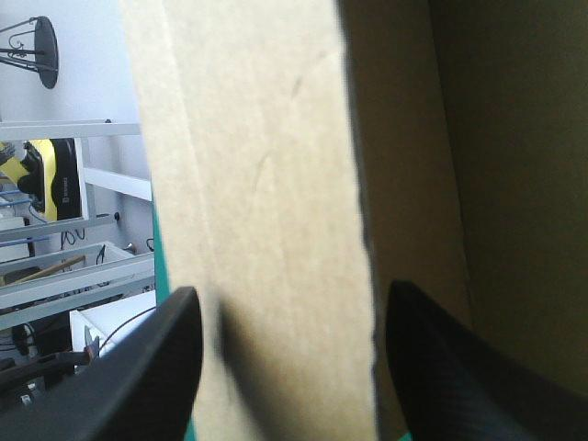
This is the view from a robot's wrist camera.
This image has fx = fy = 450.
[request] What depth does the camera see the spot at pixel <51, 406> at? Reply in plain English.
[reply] Roughly 7 cm from the viewpoint.
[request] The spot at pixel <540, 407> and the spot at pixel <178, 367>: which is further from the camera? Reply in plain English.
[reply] It would be the spot at pixel <178, 367>.
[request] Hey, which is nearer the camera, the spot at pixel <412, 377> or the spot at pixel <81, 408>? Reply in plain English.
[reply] Going with the spot at pixel <81, 408>.
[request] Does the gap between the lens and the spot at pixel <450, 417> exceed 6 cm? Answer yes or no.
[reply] Yes
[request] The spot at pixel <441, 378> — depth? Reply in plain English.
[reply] I'd estimate 8 cm.
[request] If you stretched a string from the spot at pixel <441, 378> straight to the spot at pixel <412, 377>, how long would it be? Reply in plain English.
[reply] They're about 2 cm apart.
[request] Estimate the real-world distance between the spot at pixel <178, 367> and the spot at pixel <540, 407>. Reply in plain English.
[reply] Somewhere around 7 cm.
